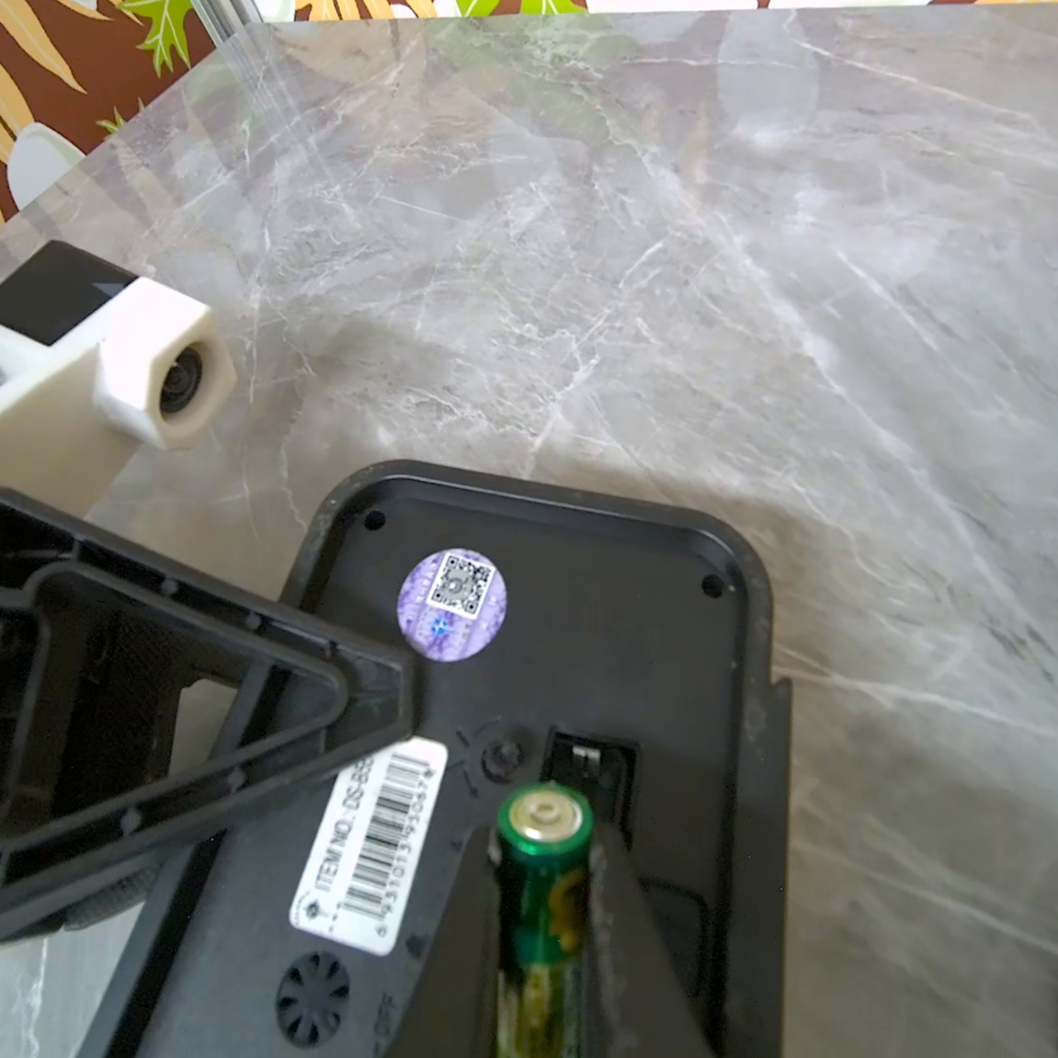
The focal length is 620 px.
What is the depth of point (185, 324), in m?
0.155
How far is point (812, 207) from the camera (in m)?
0.236
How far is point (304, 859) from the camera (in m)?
0.118
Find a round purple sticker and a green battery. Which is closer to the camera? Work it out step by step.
Round purple sticker: pixel (450, 597), depth ≈ 14.0 cm
Green battery: pixel (549, 820), depth ≈ 8.2 cm
Compare the depths: 8.2 < 14.0
Closer to the camera: green battery
